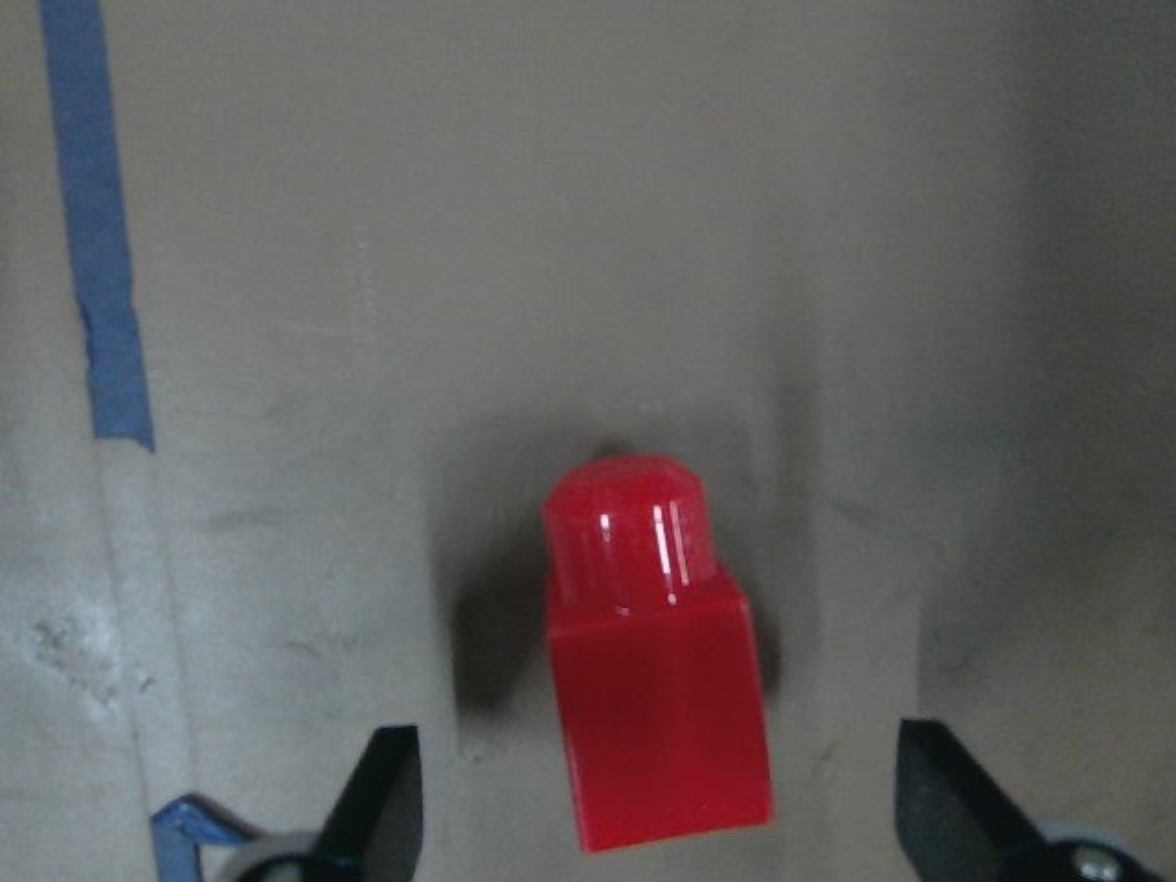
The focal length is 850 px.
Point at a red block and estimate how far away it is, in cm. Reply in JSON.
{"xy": [651, 644], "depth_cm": 12.9}
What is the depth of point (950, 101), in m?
0.15
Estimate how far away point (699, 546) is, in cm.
13.6
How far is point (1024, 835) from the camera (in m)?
0.11
